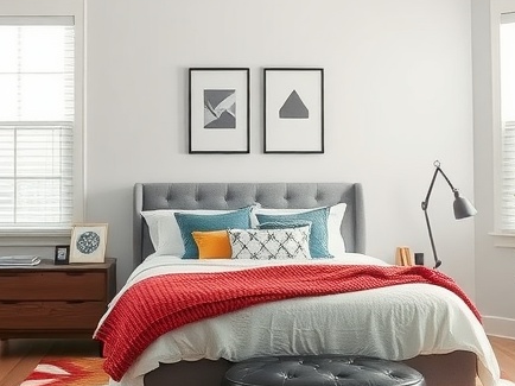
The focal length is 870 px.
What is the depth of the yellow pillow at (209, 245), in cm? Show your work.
Edge pixels: (194, 243), (231, 243)
True span ≈ 22.7 cm
Apparent span = 231 − 194 = 37 px
Distance = focal length × true span / apparent span = 870 × 22.7 / 37 = 533.8 cm
